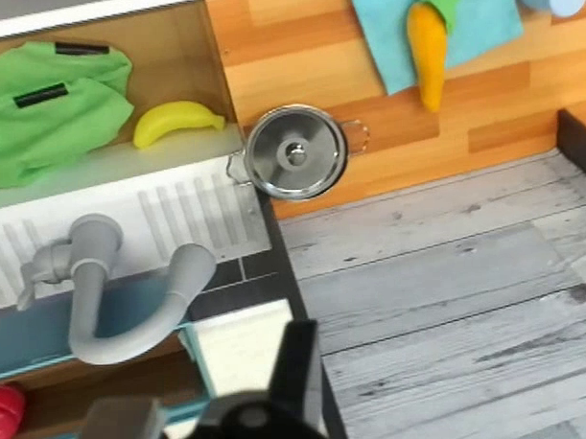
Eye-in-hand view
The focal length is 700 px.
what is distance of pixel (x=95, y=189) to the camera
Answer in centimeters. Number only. 71.5
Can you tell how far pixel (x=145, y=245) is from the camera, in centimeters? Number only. 74.9
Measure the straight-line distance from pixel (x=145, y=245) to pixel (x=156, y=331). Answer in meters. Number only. 0.229
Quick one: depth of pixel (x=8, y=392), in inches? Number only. 26.2
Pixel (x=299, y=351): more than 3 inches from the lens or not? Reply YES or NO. YES
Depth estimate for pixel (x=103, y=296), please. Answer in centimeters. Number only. 67.8
